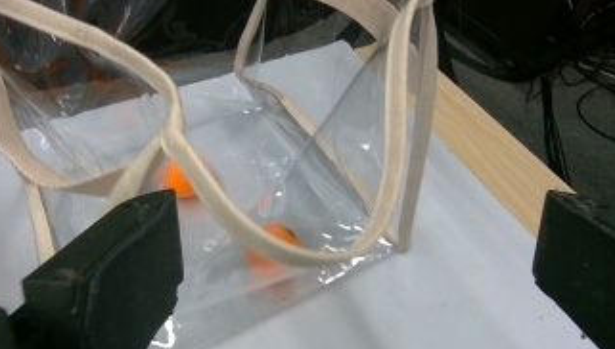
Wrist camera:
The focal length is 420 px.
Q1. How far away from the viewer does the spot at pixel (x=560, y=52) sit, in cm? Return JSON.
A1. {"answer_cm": 145.1}

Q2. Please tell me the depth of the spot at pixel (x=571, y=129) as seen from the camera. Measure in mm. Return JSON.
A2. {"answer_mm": 1347}

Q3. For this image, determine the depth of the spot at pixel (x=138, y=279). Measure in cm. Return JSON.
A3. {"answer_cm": 7.3}

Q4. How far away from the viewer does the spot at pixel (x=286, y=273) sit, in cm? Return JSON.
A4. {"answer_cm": 32.0}

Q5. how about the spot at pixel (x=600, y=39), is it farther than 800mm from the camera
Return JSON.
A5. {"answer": true}

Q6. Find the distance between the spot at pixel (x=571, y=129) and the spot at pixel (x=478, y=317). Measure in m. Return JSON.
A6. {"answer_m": 1.312}

